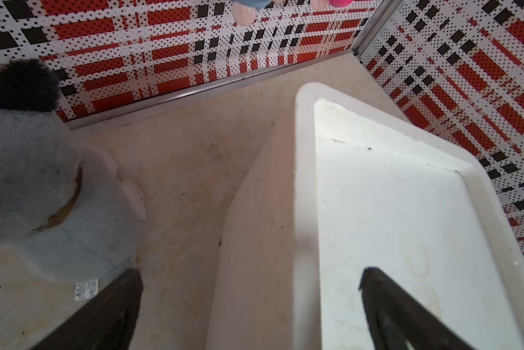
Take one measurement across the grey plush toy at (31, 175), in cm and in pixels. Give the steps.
Real size: about 19.1 cm
Edge pixels: (31, 58), (31, 263)
Size in pixels = 263 - 58 = 205 px
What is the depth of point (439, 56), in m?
0.574
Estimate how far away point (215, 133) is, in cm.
44.9
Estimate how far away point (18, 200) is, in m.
0.170
